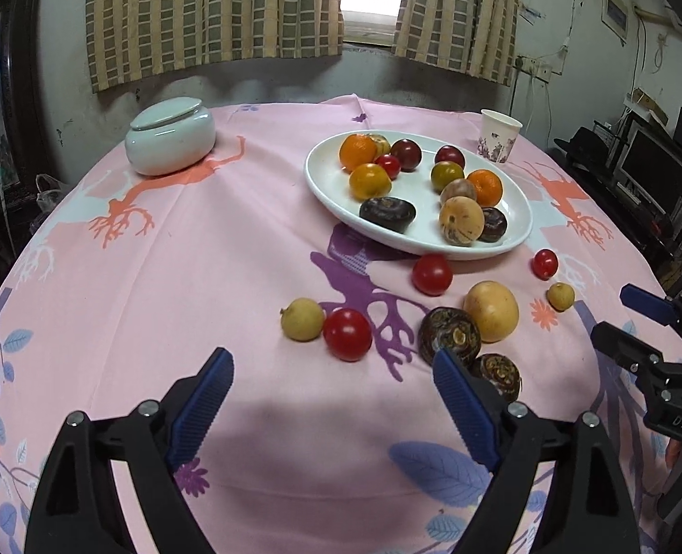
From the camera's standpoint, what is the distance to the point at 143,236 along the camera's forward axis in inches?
9.04

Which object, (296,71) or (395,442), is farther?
(296,71)

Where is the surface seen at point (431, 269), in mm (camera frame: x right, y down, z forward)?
(67, -5, 205)

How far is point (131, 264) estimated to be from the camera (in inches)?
8.12

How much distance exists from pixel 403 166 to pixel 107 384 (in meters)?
0.369

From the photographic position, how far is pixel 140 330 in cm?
16.9

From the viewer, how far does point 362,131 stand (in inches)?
13.90

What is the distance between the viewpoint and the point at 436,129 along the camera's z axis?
17.75 inches

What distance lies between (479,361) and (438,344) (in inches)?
1.22

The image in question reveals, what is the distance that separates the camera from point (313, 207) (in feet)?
0.917

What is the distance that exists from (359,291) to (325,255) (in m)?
0.042

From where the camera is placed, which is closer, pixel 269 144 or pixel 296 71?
pixel 269 144

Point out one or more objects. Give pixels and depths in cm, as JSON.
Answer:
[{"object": "paper cup", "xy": [497, 133], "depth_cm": 35.3}, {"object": "large yellow fruit", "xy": [491, 311], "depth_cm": 17.6}, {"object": "white lidded jar", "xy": [171, 133], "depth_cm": 28.2}, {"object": "white plate", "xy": [327, 176], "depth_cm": 30.1}]

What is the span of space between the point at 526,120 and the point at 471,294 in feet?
4.097

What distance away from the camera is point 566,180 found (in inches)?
15.43

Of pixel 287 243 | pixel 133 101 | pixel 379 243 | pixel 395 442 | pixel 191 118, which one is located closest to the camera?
pixel 395 442

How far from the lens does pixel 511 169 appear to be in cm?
38.7

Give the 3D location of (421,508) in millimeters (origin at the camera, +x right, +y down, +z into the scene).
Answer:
(45, 127, 115)
